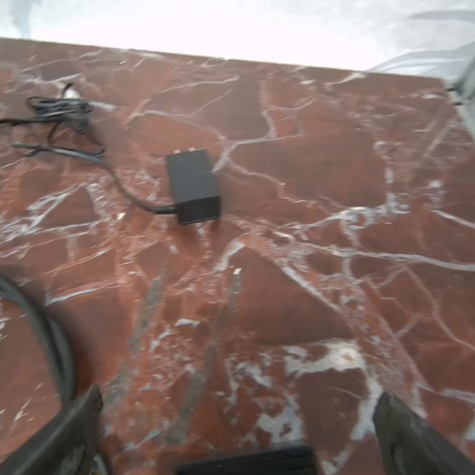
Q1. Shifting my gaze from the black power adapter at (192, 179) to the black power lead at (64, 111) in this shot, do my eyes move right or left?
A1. Left

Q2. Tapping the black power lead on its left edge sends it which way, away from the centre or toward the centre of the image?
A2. Toward the centre

